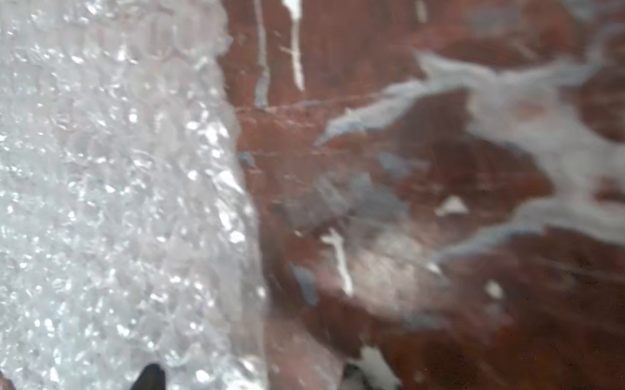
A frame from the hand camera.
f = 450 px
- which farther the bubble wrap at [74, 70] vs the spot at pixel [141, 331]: spot at pixel [141, 331]
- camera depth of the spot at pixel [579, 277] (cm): 7.3
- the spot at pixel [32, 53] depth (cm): 12.6
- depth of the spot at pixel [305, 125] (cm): 8.8
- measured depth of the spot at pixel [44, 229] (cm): 15.5
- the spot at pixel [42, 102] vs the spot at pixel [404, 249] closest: spot at pixel [404, 249]
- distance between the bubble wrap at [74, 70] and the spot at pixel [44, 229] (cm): 6.6
